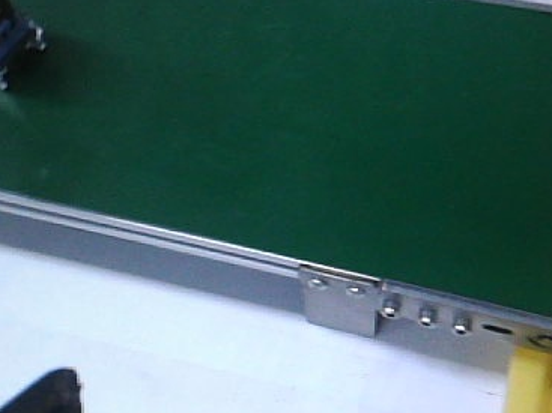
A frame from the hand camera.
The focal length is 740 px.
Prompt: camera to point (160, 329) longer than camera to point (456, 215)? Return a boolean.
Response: True

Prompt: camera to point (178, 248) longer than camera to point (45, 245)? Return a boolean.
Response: False

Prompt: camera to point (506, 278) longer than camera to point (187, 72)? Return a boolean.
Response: False

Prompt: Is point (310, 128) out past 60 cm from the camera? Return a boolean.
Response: False

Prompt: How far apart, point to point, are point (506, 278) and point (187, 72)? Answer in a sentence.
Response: Taking depth into account, point (506, 278) and point (187, 72) are 16.9 cm apart.

